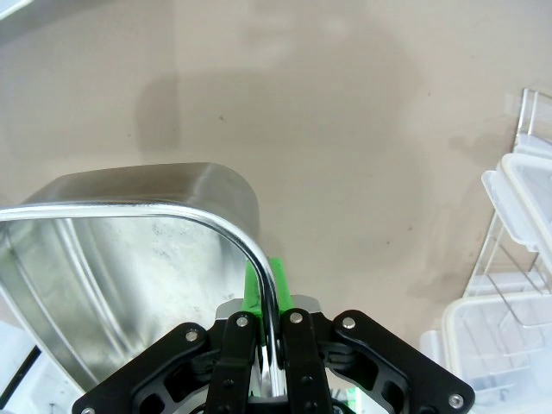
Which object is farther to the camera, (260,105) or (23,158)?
(23,158)

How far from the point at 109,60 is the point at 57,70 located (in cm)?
6.4

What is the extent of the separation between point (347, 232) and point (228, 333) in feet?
0.61

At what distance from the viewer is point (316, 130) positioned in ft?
0.76

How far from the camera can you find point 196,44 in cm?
20.5

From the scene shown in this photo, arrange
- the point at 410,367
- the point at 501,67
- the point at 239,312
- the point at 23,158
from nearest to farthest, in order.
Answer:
the point at 410,367, the point at 239,312, the point at 501,67, the point at 23,158

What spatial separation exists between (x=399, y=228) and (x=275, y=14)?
202mm

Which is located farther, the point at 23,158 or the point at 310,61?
the point at 23,158

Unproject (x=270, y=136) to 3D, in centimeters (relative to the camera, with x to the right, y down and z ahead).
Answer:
(-0.7, -5.8, 23.5)

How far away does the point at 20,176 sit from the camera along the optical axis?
0.888ft

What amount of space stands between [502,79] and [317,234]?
0.21 m

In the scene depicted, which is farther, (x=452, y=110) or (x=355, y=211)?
(x=355, y=211)

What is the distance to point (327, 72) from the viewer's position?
21.0 cm

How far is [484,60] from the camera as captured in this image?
191mm

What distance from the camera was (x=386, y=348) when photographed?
0.292 feet

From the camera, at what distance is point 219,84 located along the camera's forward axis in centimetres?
21.9

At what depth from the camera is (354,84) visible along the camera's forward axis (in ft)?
0.70

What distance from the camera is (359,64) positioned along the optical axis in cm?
20.5

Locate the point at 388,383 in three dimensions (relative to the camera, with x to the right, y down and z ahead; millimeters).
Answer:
(34, 53, 84)

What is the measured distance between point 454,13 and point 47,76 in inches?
14.05

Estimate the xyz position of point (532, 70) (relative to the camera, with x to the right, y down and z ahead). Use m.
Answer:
(0.217, -0.123, 0.186)

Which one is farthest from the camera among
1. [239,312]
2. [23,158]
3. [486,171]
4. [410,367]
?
[23,158]

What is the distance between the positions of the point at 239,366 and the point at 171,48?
222mm
